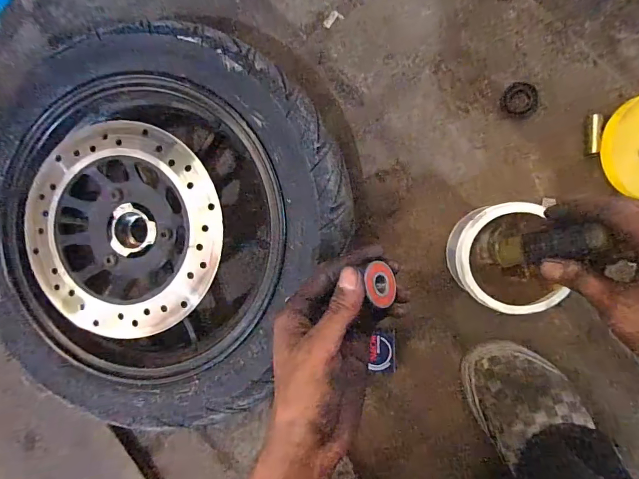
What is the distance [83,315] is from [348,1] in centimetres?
44.9

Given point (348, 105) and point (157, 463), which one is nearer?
point (348, 105)

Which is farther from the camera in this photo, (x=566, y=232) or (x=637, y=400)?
(x=637, y=400)

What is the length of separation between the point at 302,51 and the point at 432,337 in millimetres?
365

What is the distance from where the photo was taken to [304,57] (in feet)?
1.497

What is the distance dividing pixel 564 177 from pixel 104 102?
0.498 meters

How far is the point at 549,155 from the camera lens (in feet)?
1.393

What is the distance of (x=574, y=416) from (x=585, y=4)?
431 millimetres

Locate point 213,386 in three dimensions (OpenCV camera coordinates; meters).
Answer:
(-0.108, 0.151, 0.402)

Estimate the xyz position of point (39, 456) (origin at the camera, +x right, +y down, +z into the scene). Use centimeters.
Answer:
(-36.8, 28.6, 51.5)

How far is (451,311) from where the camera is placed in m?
0.446

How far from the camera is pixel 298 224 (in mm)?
384

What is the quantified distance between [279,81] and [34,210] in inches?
11.02

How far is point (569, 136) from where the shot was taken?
0.420 m

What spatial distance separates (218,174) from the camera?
1.565 ft

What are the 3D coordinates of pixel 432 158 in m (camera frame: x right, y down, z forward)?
(0.129, -0.092, 0.447)

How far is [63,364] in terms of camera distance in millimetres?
428

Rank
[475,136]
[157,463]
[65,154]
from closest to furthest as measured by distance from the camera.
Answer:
[65,154], [475,136], [157,463]

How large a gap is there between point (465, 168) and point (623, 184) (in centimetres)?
15.3

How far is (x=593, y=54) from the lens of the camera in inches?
16.56

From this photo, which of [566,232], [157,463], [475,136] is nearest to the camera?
[566,232]

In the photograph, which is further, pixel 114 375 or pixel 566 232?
pixel 114 375

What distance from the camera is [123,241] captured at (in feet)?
1.374
